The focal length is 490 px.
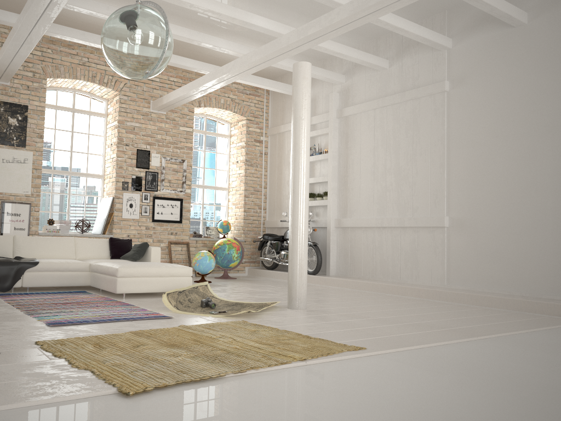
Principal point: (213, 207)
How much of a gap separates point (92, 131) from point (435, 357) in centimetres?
826

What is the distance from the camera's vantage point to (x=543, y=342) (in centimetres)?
449

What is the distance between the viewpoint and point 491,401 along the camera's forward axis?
8.91 ft

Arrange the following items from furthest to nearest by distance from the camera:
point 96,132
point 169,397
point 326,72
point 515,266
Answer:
point 96,132 > point 326,72 > point 515,266 > point 169,397

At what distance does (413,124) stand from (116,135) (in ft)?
18.4

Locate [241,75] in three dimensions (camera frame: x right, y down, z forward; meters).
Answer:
(0.47, -2.15, 7.92)

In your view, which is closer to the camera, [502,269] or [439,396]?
[439,396]

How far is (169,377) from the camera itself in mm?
2884

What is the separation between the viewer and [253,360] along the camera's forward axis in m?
3.35

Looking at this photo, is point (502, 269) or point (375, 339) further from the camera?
point (502, 269)

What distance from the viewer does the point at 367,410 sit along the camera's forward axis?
2497mm

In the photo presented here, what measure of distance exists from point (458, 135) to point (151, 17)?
6.38 meters

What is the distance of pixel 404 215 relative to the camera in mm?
8604

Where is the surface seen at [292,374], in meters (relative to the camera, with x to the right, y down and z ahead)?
(0.51, 1.07, 3.13)

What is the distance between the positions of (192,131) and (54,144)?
2.92 metres

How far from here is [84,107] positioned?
1021 centimetres

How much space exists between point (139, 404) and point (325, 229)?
8.19 metres

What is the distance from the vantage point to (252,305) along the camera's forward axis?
6.17 m

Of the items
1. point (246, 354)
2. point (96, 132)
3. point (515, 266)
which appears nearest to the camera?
point (246, 354)

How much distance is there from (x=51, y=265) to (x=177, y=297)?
2.25m

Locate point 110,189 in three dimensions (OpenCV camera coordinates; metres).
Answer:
(-2.10, -0.38, 9.99)

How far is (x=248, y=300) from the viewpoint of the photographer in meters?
6.73

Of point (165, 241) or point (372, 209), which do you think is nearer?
point (372, 209)
